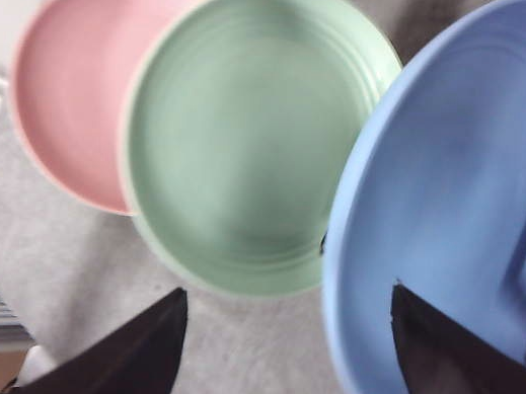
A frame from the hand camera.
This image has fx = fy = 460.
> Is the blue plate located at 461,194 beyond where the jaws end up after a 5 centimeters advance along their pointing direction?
Yes.
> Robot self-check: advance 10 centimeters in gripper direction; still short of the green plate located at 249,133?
Yes.
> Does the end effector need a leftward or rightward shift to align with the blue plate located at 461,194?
right
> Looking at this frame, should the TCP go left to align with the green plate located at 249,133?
Yes.
